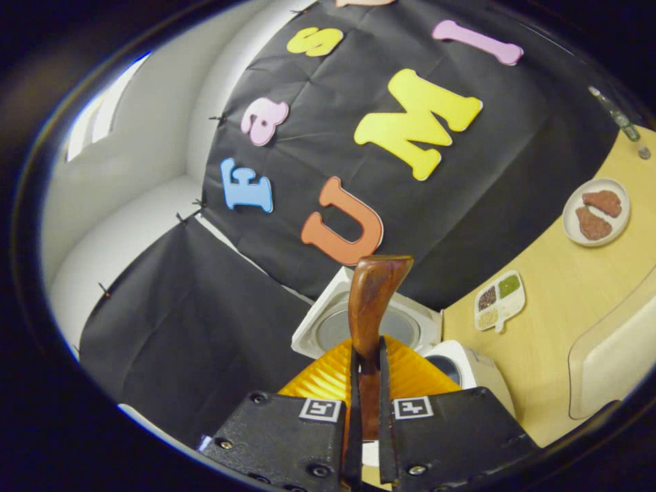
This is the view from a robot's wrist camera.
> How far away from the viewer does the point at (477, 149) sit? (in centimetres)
It's about 47.4 cm away.
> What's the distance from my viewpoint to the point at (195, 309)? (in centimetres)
The point at (195, 309) sits about 97.1 cm away.
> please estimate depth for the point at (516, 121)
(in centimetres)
Around 35.0 cm.
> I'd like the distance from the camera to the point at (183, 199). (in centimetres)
Around 125.6 cm.
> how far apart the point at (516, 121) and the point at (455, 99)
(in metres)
Just about 0.197 m.
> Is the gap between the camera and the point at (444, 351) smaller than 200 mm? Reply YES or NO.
NO
